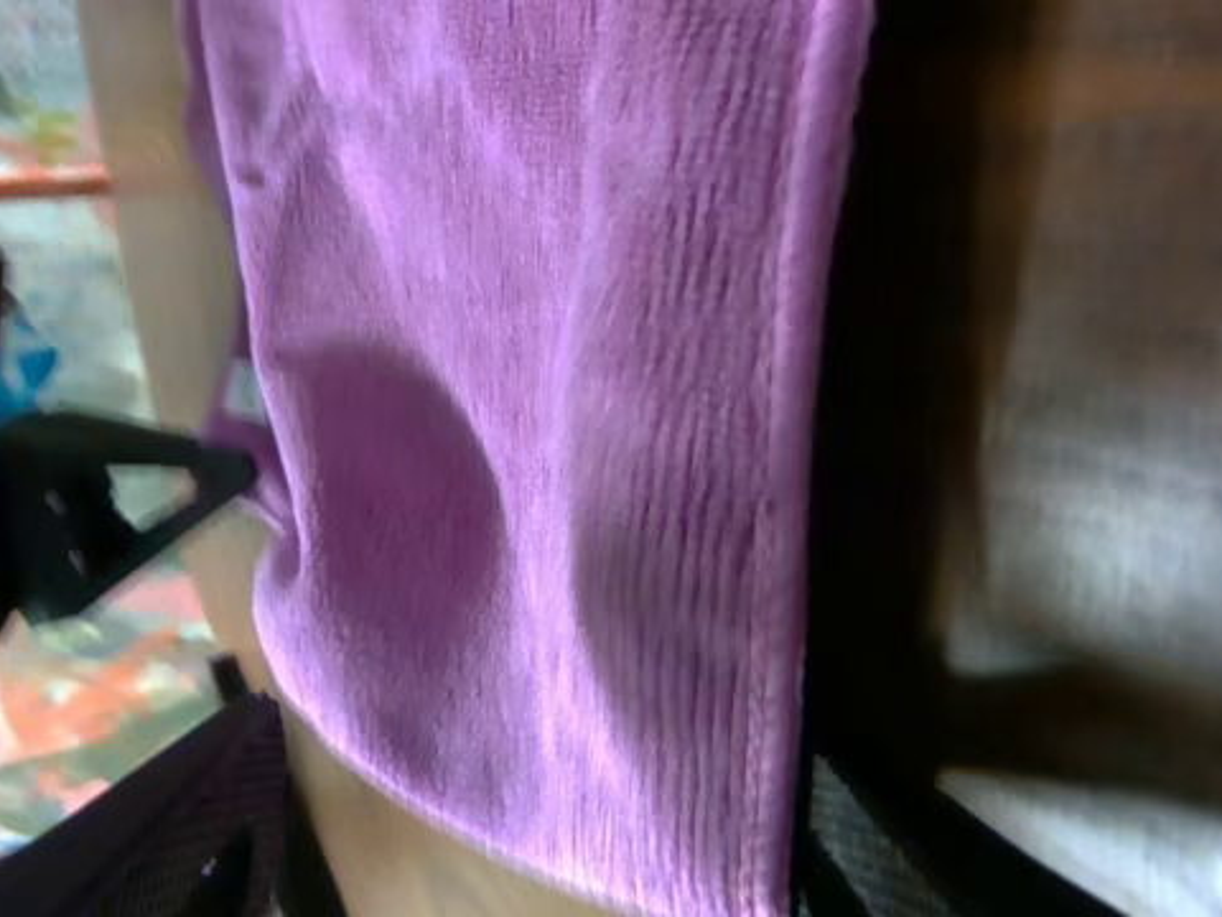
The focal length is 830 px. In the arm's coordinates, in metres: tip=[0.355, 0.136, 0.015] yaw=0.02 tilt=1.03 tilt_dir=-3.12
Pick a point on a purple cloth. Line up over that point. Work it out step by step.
Purple cloth: at (530, 177)
Spot straight below the gripper: (711, 672)
Error right in the image ≈ -0.046 m
Error up in the image ≈ 0.058 m
Image right, in the arm's axes = (cos(yaw), sin(yaw)) = (cos(0.02), sin(0.02)) = (1.000, 0.020)
Image up, in the arm's axes = (-sin(yaw), cos(yaw)) = (-0.020, 1.000)
Move = error right · image right + error up · image up = -0.046 · (1.000, 0.020) + 0.058 · (-0.020, 1.000) = (-0.047, 0.057) m
Goal = tip + move = (0.355, 0.136) + (-0.047, 0.057) = (0.308, 0.193) m
Distance to move = √((-0.047)² + 0.057²) = 0.074 m
Lined up before moving (within 0.02 m)? 0.074 ≥ 0.02, so no
